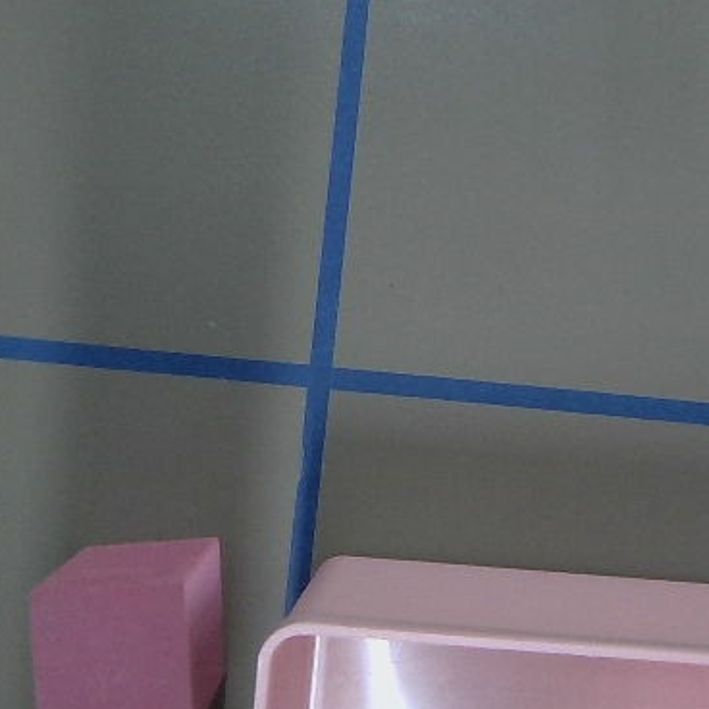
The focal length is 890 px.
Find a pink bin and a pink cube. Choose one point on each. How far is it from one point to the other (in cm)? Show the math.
Pink bin: pixel (575, 652), depth ≈ 29.8 cm
Pink cube: pixel (130, 636), depth ≈ 33.8 cm
Offset in the image plane ≈ 16.3 cm
Depth offset = 33.8 - 29.8 = 4.0 cm
Distance = √(offset in the image plane² + depth offset²) = √(16.3² + 4.0²) = 16.8 cm
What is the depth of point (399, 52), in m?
0.40
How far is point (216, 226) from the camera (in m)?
0.40
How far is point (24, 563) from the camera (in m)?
0.40
